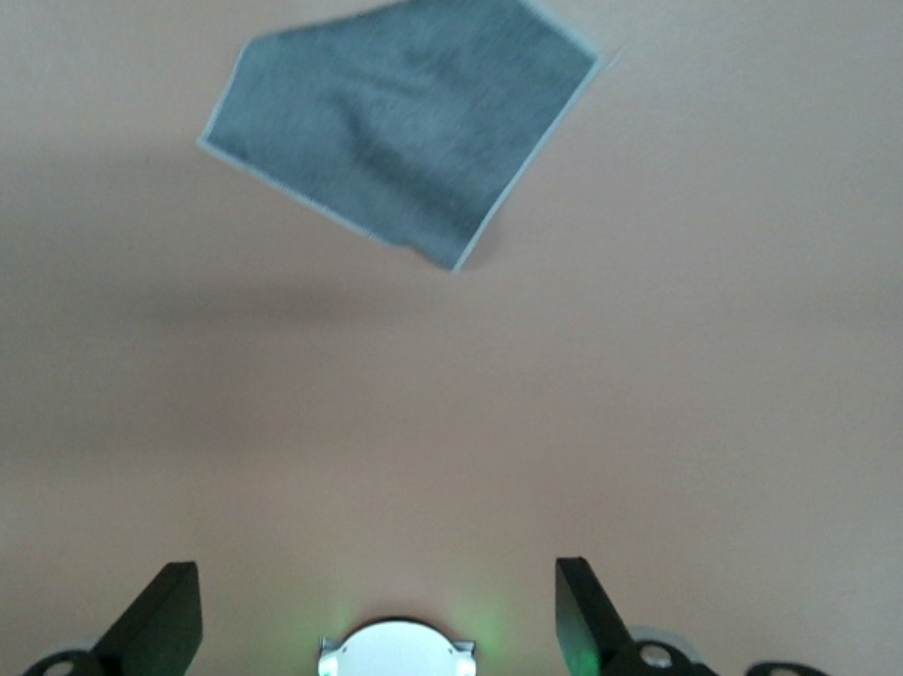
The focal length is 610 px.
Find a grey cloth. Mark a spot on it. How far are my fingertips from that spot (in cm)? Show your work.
Where the fingertips would meet: at (380, 566), depth ≈ 16.4 cm
Grey cloth: at (396, 117), depth ≈ 48.4 cm
Ahead = object depth - fingertip depth = 48.4 - 16.4 = 32.0 cm
Right of the fingertips ≈ -0.8 cm
Down from the fingertips ≈ -24.4 cm
Straight-line distance = sqrt(ahead^2 + right^2 + down^2) = sqrt(32.0^2 + (-0.8)^2 + (-24.4)^2) = 40.2 cm
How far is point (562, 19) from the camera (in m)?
0.46
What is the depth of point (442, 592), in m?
0.68
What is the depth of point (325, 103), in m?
0.48
